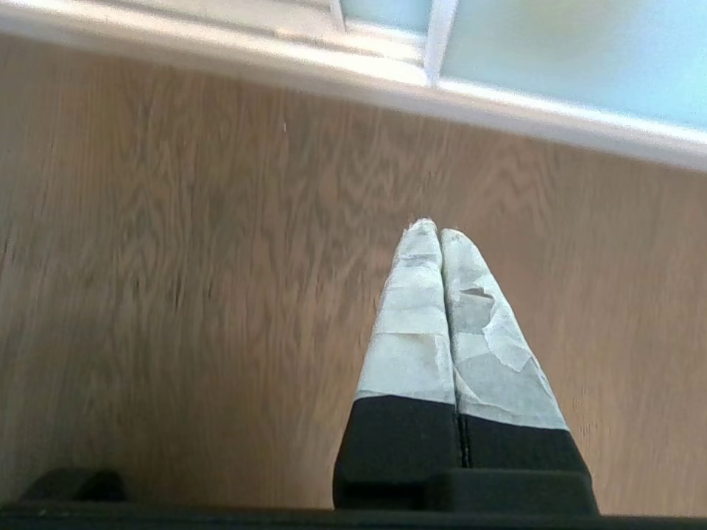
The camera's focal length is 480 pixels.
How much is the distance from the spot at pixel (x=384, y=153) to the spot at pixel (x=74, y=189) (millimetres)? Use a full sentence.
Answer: The actual distance between the spot at pixel (x=384, y=153) and the spot at pixel (x=74, y=189) is close to 393 mm.
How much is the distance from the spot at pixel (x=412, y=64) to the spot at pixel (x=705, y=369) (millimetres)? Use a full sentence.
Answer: The actual distance between the spot at pixel (x=412, y=64) and the spot at pixel (x=705, y=369) is close to 541 mm.
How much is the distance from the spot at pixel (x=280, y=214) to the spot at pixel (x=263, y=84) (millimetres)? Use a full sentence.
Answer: The actual distance between the spot at pixel (x=280, y=214) and the spot at pixel (x=263, y=84) is close to 165 mm.
